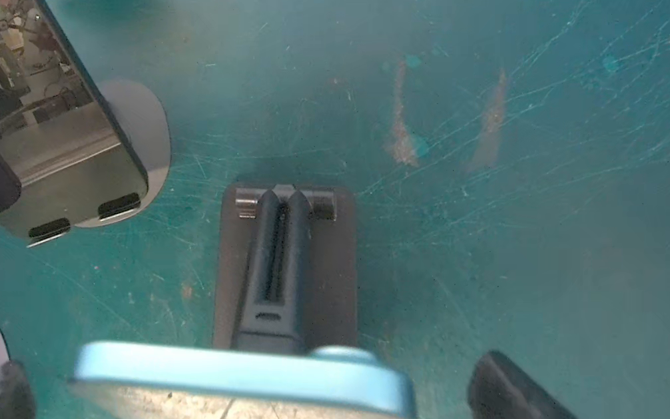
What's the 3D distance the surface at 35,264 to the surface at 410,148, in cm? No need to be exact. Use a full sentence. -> The distance separating the surface at 35,264 and the surface at 410,148 is roughly 22 cm.
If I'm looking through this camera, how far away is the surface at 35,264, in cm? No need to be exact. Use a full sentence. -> Relative to the camera, the surface at 35,264 sits at a depth of 23 cm.
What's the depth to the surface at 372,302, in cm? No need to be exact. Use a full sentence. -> The range from the camera to the surface at 372,302 is 24 cm.
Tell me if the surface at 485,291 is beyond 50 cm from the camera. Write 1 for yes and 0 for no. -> 0
